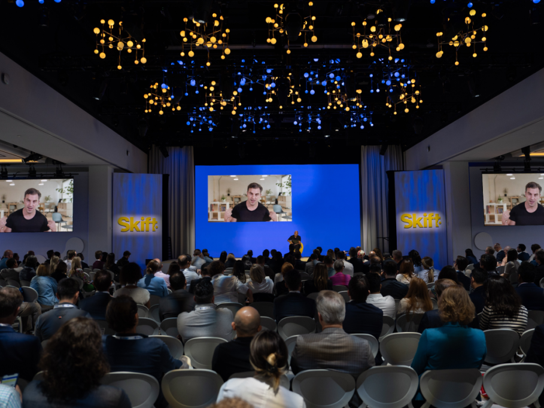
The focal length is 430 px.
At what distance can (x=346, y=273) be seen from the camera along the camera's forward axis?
7990 mm

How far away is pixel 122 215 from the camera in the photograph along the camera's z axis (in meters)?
13.9

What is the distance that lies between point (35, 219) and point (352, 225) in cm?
1085

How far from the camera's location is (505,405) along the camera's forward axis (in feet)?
9.41

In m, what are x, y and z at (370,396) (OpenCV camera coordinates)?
(0.65, 1.26, 2.84)

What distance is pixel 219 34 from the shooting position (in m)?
7.14

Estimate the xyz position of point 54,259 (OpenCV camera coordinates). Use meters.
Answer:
(-3.84, 0.99, 7.62)

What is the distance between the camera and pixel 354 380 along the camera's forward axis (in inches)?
106

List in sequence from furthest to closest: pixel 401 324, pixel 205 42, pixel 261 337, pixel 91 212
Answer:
pixel 91 212 > pixel 205 42 > pixel 401 324 > pixel 261 337

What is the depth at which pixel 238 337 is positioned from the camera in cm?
288

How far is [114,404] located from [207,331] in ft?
7.11

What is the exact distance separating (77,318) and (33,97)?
7.79 m

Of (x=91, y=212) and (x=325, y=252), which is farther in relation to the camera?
(x=325, y=252)

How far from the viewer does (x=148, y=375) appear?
258cm

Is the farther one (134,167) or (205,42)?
(134,167)

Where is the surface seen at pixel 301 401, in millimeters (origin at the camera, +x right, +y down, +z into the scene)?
(134, 880, 1926)

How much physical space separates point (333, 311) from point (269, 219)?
42.7ft

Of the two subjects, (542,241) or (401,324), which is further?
(542,241)

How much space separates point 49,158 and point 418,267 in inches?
464

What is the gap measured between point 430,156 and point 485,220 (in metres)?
2.66

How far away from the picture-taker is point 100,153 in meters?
11.8

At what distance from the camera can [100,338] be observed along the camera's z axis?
1966 mm

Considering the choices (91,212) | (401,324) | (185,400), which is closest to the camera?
(185,400)
